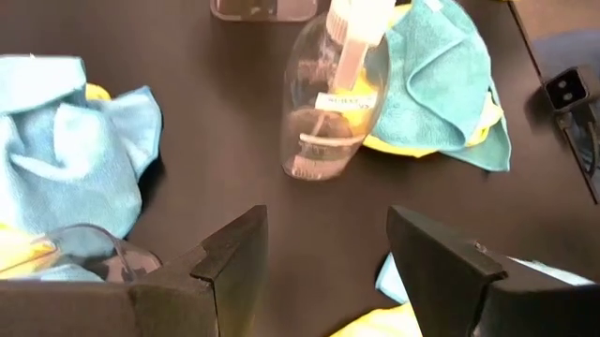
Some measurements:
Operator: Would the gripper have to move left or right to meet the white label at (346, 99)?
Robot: right
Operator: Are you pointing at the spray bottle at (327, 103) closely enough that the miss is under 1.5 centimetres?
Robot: no
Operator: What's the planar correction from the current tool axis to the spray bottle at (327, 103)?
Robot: 0.6 centimetres right, 3.0 centimetres up
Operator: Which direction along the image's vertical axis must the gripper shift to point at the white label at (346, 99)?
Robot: up
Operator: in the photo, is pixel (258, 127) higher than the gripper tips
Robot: yes
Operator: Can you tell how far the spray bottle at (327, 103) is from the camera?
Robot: 19.6 centimetres
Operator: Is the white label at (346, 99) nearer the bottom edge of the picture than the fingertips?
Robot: no
